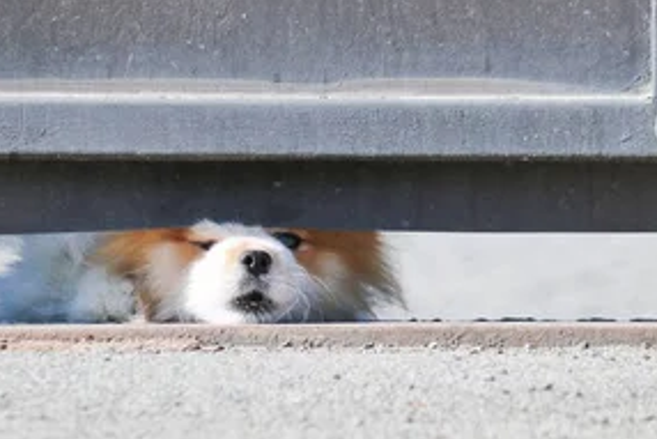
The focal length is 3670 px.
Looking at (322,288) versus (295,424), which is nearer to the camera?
(295,424)

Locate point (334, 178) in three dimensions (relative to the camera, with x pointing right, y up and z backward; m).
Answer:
(0.01, 0.08, -6.68)

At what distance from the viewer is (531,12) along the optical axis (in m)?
6.66

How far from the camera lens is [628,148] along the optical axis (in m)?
6.39

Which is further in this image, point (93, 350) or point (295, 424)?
point (93, 350)

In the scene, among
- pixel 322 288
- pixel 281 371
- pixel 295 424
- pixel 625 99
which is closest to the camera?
pixel 295 424

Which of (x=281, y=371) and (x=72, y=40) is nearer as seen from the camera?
(x=281, y=371)

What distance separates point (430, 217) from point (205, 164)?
0.44 metres

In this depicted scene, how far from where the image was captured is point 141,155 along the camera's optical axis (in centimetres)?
648

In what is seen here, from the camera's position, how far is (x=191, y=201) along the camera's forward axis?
267 inches

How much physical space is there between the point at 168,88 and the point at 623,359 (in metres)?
1.20

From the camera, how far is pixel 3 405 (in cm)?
473

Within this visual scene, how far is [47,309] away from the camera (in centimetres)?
884

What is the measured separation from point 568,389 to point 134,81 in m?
1.79

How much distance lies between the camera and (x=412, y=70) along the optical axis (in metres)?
6.67

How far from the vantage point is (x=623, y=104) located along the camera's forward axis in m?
6.42

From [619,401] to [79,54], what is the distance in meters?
2.07

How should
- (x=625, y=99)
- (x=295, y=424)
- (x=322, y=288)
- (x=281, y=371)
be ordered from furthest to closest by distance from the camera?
(x=322, y=288), (x=625, y=99), (x=281, y=371), (x=295, y=424)

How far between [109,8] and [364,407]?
212 centimetres

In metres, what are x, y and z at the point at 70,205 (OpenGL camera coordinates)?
(-0.47, 0.03, -6.70)

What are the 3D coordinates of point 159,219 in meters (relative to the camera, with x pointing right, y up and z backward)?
(-0.31, 0.00, -6.76)

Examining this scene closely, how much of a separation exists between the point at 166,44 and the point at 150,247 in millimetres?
1742

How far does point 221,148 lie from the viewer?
6.47 meters
